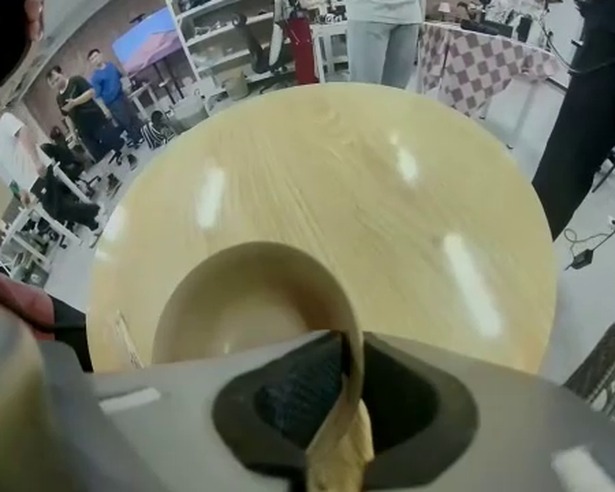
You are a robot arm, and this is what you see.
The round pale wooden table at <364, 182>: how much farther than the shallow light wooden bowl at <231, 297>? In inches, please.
1.9
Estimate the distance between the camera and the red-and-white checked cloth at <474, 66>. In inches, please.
24.5
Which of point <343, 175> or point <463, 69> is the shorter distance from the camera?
point <343, 175>
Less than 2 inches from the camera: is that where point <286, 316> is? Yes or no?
No.
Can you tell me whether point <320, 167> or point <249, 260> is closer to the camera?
point <249, 260>
